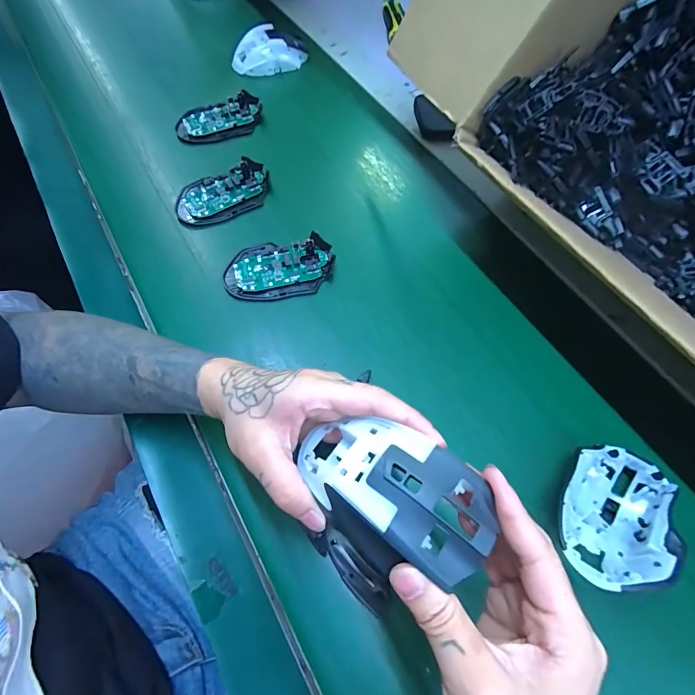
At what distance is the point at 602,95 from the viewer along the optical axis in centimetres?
33.3

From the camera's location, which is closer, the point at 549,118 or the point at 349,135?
the point at 549,118

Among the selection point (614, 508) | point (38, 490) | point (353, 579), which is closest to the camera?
point (353, 579)

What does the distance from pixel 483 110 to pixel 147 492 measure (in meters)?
0.517

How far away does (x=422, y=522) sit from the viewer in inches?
7.38

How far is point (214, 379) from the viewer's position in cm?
25.8

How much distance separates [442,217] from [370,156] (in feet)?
0.401

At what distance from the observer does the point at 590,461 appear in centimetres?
32.3

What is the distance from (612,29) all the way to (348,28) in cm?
43.8

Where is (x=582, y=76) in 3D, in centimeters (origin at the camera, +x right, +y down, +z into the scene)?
(19.5, -22.6, 34.3)

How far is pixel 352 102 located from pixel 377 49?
0.526 ft

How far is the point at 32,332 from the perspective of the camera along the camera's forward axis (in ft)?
0.946

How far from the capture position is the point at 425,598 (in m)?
0.178

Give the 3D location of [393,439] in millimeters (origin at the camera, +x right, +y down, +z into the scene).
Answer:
(24, 51, 210)

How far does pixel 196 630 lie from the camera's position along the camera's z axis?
14.86 inches

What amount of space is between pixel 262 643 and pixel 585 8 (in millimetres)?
550

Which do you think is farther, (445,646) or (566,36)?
(566,36)

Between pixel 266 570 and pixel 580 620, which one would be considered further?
pixel 266 570

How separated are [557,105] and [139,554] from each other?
593mm

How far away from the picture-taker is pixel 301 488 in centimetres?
21.3

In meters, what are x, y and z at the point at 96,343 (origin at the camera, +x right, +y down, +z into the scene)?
(-0.194, -0.003, 0.287)

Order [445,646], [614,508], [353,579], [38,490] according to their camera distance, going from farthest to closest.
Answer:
[38,490] → [614,508] → [353,579] → [445,646]

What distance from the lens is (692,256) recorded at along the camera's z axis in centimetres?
37.8
